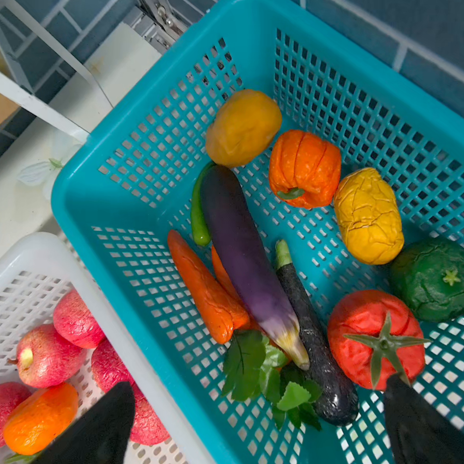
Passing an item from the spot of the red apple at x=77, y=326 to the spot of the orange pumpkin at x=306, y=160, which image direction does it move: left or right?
right
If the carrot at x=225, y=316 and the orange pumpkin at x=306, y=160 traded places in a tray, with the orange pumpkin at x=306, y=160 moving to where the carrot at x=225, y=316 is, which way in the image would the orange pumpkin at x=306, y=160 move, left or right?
left
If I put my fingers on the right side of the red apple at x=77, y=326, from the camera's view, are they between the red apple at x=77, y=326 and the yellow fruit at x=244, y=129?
yes
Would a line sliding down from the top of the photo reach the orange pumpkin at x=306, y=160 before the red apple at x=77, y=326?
yes
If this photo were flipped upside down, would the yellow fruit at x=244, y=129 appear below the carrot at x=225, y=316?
yes
